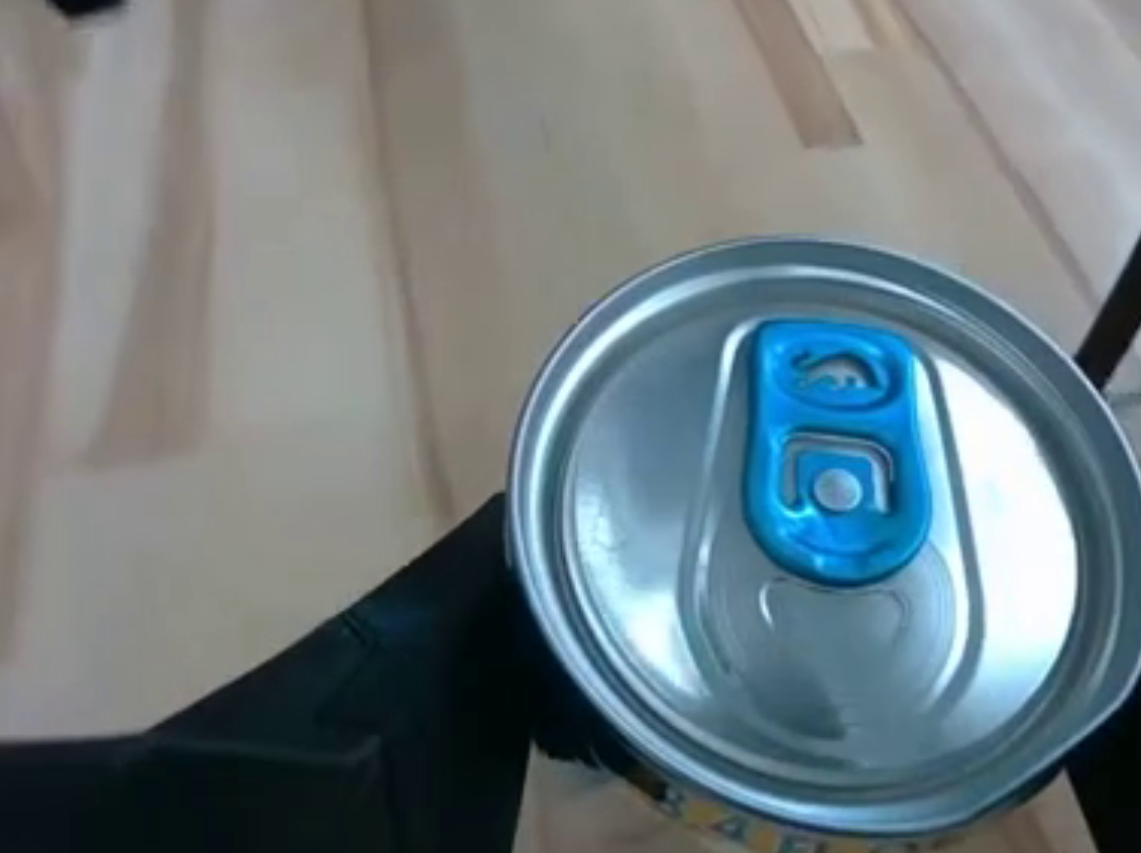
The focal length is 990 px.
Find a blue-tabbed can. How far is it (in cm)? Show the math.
Position in the image: (833, 533)
Endpoints: (676, 261), (993, 815)
Size in pixels = √((993 - 676)² + (815 - 261)²) = 638 px
Real size ≈ 5.0 cm
Distance from the camera = focal length · real size / size in pixels = 990 · 5.0 / 638 = 7.8 cm
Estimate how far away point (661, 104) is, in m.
0.359
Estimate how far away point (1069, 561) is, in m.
0.078
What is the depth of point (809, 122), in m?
0.360
